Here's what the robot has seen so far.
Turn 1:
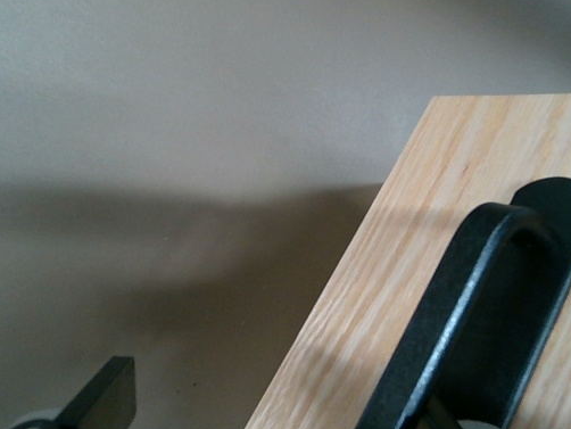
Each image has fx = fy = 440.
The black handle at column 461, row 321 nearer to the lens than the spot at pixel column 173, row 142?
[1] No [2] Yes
2
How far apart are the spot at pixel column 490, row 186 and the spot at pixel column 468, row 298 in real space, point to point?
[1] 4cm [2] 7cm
2
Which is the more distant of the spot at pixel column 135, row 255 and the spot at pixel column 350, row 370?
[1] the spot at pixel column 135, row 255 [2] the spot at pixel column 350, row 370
1
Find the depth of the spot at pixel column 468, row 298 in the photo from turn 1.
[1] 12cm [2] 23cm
1
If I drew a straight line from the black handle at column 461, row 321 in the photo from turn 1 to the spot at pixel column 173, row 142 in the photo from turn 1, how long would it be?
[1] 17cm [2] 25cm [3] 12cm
2
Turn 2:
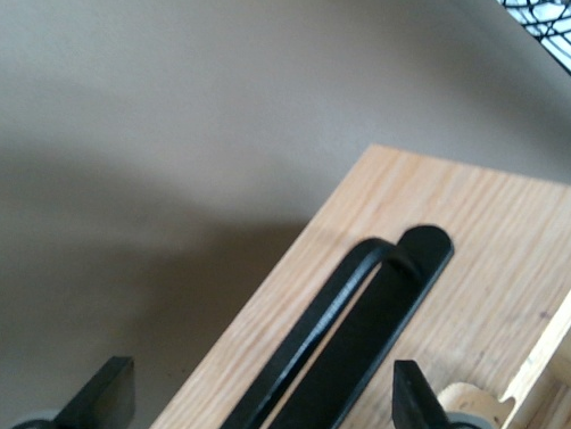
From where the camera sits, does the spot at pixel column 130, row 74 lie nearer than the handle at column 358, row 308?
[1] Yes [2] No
2
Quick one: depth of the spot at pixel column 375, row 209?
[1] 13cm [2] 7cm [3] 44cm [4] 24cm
4
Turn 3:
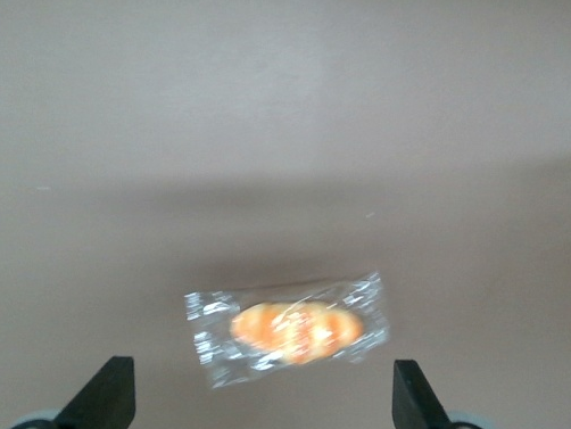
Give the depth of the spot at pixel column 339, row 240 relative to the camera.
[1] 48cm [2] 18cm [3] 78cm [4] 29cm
1
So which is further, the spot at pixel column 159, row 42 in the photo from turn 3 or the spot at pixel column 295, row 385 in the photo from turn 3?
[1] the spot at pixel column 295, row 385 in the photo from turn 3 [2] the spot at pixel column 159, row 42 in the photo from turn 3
1
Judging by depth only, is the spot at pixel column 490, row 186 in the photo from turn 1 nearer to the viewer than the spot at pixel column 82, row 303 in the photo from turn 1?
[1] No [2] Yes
2
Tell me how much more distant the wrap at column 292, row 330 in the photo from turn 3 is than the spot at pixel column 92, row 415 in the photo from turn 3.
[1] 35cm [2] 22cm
1
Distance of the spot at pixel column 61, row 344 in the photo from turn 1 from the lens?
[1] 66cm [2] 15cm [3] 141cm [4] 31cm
4
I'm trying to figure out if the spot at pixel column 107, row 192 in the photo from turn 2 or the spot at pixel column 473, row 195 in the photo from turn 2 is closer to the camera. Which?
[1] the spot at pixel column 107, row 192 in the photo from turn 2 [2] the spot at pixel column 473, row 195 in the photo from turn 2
2
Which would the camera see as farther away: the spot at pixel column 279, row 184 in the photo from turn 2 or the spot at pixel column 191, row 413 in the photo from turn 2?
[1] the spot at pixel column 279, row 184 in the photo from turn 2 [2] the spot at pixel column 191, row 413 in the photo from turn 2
1
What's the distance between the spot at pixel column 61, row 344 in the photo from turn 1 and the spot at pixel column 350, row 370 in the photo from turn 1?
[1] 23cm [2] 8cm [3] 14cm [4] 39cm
1
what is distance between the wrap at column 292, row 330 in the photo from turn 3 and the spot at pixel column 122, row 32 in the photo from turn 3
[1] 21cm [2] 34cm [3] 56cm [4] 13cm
2
